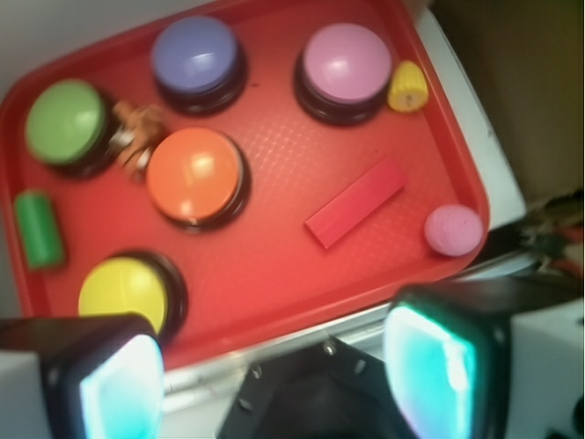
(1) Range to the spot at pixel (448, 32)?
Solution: Roughly 0.286 m
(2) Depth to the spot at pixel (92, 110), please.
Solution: Roughly 0.247 m
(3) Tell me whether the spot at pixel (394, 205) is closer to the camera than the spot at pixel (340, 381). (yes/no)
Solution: No
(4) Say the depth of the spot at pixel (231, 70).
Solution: Roughly 0.253 m
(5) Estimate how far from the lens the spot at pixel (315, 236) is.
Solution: Roughly 0.252 m
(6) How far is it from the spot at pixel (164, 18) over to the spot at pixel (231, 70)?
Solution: Roughly 0.105 m
